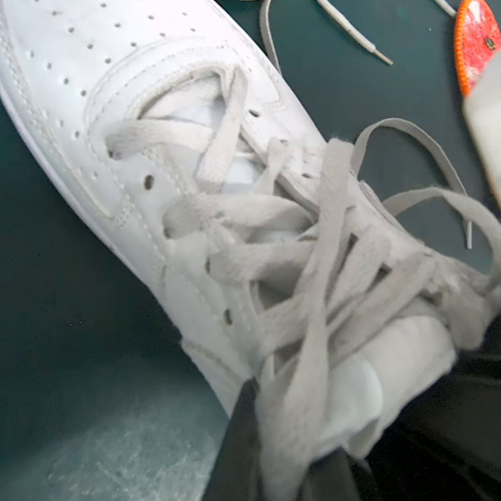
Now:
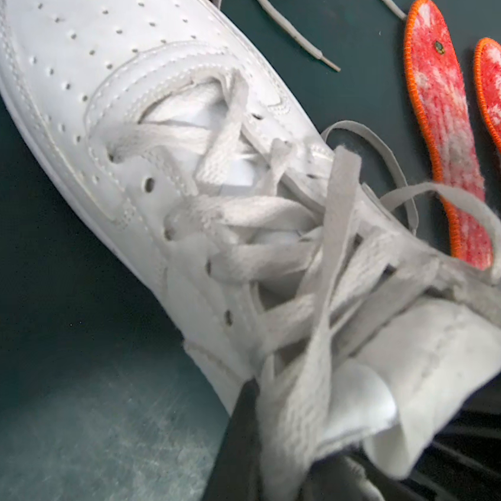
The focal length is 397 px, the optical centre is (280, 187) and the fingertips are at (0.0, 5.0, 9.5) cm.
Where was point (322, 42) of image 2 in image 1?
[376, 37]
